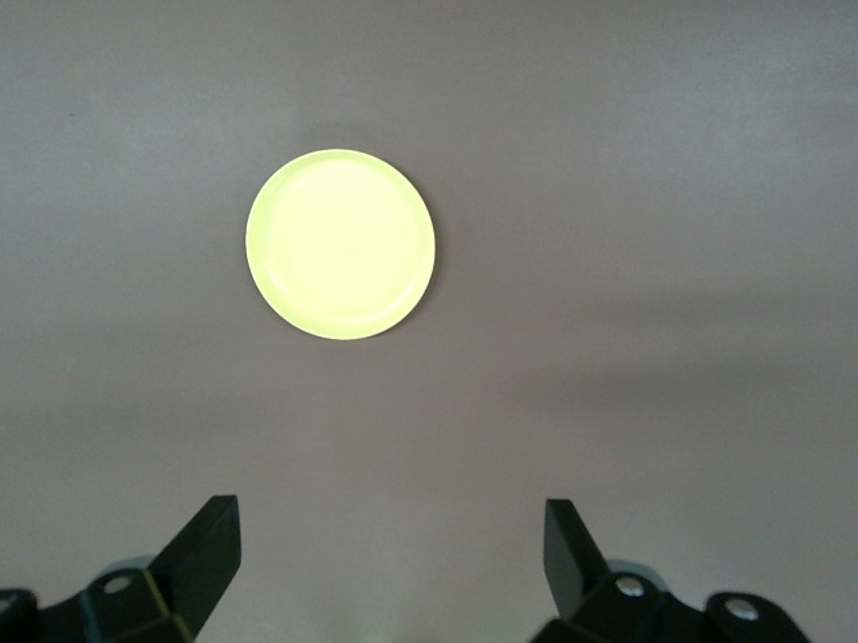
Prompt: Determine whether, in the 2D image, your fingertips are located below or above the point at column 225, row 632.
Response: above

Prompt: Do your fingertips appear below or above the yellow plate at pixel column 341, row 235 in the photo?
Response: below

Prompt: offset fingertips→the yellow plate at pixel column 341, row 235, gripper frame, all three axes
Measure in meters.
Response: 0.076 meters left, 0.106 meters up, 0.364 meters forward

